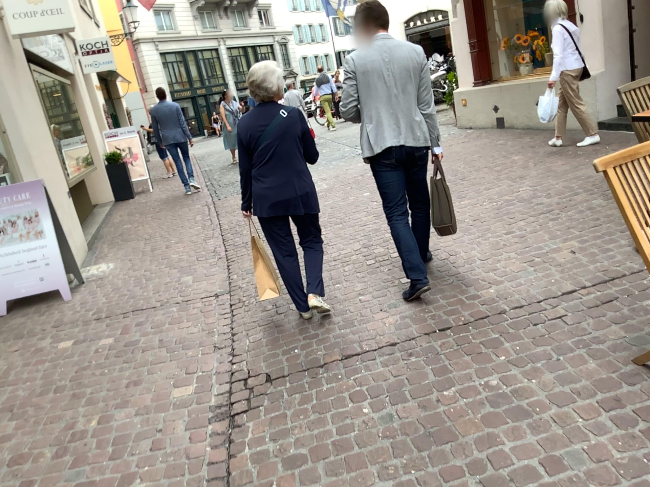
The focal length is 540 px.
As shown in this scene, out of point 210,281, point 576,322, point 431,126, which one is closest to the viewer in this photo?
point 576,322

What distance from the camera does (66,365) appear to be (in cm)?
354

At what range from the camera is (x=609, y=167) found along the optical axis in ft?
6.98

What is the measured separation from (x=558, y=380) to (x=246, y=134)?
6.89 feet

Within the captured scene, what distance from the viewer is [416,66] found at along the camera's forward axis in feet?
10.5

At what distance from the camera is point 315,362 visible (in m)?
2.95

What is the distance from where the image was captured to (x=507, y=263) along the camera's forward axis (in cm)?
351

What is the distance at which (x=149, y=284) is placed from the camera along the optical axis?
4887 millimetres

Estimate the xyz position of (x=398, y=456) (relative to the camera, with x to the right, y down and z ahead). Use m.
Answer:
(0.31, 0.84, 2.11)

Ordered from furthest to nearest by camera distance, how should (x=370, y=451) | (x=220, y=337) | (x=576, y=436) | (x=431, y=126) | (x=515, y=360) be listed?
1. (x=220, y=337)
2. (x=431, y=126)
3. (x=515, y=360)
4. (x=370, y=451)
5. (x=576, y=436)

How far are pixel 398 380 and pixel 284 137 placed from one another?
1480 mm

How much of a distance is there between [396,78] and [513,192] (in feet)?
7.43

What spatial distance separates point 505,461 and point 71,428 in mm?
2146

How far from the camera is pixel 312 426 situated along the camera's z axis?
2.43 metres

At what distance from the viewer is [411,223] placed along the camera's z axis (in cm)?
337

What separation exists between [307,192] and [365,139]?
49cm

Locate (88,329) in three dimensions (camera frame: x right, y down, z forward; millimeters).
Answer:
(-1746, 652, 4074)

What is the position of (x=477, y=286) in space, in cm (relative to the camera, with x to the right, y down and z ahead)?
(98, 26, 331)

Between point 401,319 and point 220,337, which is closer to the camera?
point 401,319

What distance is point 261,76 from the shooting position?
3.00 meters

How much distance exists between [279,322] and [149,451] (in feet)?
4.21

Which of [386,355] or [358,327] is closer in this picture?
[386,355]

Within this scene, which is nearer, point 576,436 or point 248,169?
point 576,436
